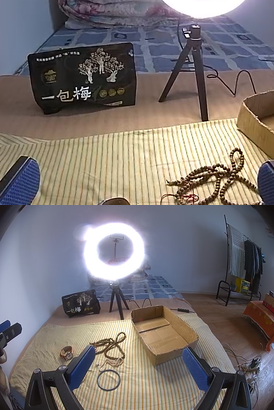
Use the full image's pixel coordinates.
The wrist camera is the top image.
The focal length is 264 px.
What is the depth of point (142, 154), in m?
0.460
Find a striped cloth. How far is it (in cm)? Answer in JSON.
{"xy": [69, 158], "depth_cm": 44.5}
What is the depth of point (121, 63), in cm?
58.3
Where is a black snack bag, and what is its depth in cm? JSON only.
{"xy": [84, 79], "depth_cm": 56.3}
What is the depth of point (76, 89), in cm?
55.7
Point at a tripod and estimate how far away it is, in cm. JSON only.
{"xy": [200, 76], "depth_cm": 56.1}
